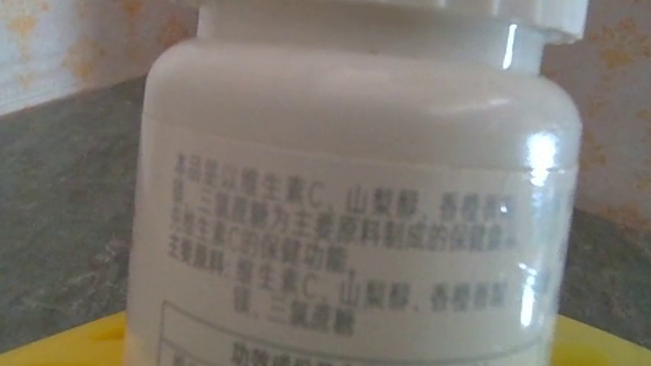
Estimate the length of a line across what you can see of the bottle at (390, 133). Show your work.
Real size ≈ 4.4 cm
Endpoints: (143, 112), (577, 149)
Size in pixels = √((577 − 143)² + (149 − 112)²) = 436 px
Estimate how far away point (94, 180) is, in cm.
47.0
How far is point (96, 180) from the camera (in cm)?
47.0
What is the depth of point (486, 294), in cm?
5.1
